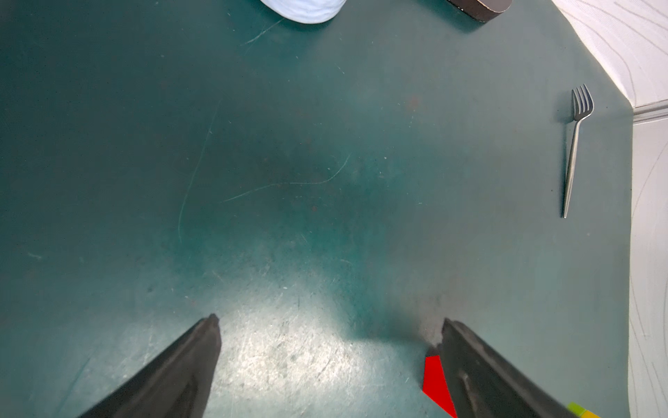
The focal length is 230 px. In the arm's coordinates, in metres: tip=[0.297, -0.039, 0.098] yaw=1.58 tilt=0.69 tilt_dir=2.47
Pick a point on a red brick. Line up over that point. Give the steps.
Red brick: at (436, 380)
Where the gripper would land: (276, 281)
Offset right in the picture ≈ 0.151 m
Offset up in the picture ≈ -0.102 m
Picture right, in the arm's axes = (cos(yaw), sin(yaw)) = (cos(1.58), sin(1.58)) = (-0.009, 1.000)
Picture up, in the arm's axes = (-sin(yaw), cos(yaw)) = (-1.000, -0.009)
Move = offset right × picture right + offset up × picture up = 0.151 × (-0.009, 1.000) + (-0.102) × (-1.000, -0.009) = (0.101, 0.152) m
Target = tip + move = (0.297, -0.039) + (0.101, 0.152) = (0.398, 0.113) m
Length of the move = √(0.101² + 0.152²) = 0.182 m
Lined up before moving (within 0.02 m)? 0.182 ≥ 0.02, so no
